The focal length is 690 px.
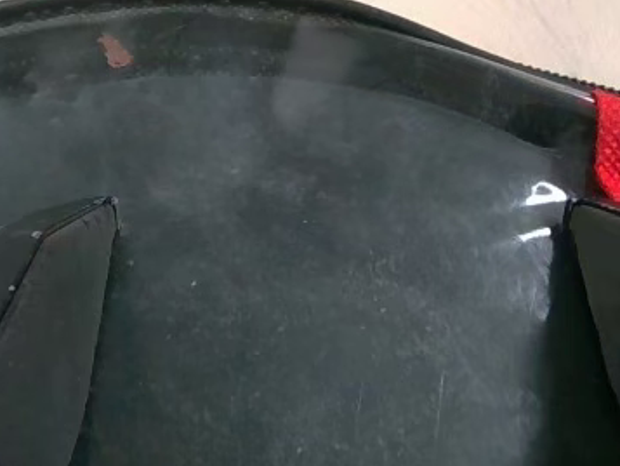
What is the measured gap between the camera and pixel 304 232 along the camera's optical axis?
4.10 inches

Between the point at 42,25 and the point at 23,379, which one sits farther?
the point at 42,25

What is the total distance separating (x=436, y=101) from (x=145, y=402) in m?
0.066

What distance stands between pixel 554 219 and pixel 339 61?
0.142 feet

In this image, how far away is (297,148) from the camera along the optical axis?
0.359ft

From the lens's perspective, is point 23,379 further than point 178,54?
No

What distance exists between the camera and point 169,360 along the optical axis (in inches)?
3.76

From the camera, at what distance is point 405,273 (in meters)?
0.102

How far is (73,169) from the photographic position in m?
0.106

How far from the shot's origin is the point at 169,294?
0.326ft

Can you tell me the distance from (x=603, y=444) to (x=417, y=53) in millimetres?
65

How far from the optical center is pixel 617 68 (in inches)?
5.42

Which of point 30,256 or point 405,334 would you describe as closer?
point 30,256

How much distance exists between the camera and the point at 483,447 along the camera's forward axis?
0.093 meters

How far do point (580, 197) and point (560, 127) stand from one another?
1.2 centimetres

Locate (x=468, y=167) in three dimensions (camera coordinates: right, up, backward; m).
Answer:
(0.025, 0.011, -0.110)

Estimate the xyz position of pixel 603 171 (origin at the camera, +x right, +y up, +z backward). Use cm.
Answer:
(4.5, 1.0, -10.6)

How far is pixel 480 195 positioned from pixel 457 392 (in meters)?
0.031

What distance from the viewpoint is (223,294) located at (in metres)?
0.100

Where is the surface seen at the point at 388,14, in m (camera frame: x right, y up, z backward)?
(0.014, 0.038, -0.116)

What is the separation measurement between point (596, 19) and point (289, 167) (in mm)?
81
